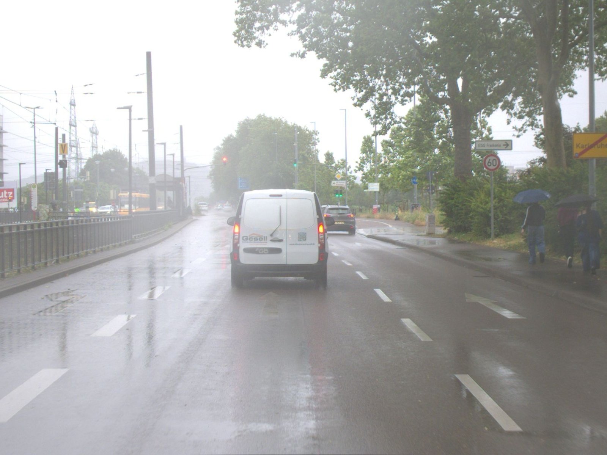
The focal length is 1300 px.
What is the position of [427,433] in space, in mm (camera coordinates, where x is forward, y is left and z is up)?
(7459, -713, -1174)

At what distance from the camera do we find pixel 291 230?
880 inches

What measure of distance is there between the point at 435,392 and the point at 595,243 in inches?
694

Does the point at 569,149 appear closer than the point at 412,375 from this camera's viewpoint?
No

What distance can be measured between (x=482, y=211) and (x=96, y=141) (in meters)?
13.5

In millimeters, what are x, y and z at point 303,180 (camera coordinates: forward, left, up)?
(22541, -6, 804)

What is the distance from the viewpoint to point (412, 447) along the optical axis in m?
7.08

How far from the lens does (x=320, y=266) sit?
22323 millimetres

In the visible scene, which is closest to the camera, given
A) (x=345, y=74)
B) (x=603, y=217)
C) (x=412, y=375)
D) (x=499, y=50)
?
(x=412, y=375)

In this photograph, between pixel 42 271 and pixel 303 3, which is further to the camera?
pixel 303 3

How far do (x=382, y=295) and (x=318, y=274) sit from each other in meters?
2.54

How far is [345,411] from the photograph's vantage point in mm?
8413

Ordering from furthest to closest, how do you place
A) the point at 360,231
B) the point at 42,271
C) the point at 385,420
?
the point at 360,231 > the point at 42,271 > the point at 385,420

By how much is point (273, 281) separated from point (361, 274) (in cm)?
435

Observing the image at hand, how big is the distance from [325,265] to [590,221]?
6.72 metres

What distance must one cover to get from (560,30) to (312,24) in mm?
15216

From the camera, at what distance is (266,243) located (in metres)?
22.4

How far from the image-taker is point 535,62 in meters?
39.0

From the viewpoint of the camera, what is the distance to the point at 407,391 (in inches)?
368

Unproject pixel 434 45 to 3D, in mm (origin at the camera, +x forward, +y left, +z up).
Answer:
(48030, -4830, 6680)

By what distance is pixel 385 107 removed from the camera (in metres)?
59.3

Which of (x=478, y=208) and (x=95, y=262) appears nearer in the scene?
(x=95, y=262)

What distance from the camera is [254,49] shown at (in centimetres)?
5293
